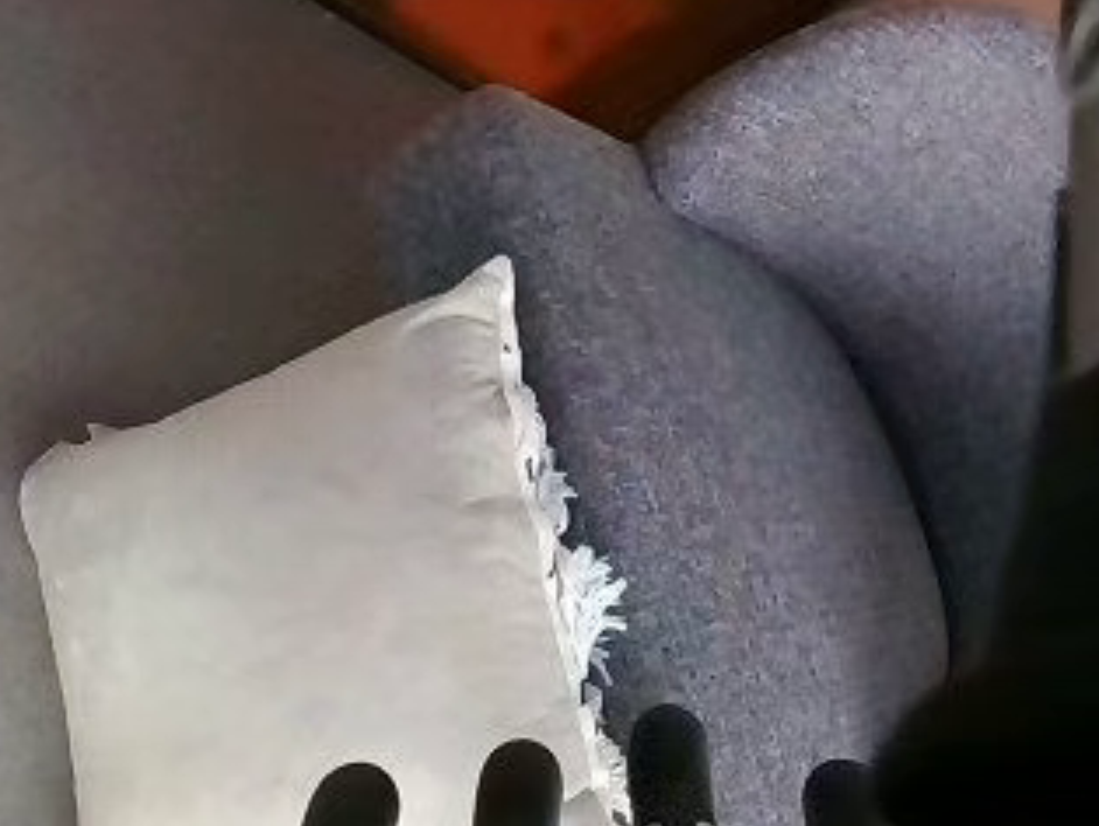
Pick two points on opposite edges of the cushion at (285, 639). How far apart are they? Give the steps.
True size ≈ 34.9 cm
Endpoints: (61, 681), (608, 581)
Size in the image = √((608 - 61)² + (681 - 581)²) = 556 px
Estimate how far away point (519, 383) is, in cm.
67.9
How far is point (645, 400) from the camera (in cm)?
72.5
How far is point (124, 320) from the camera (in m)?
0.894
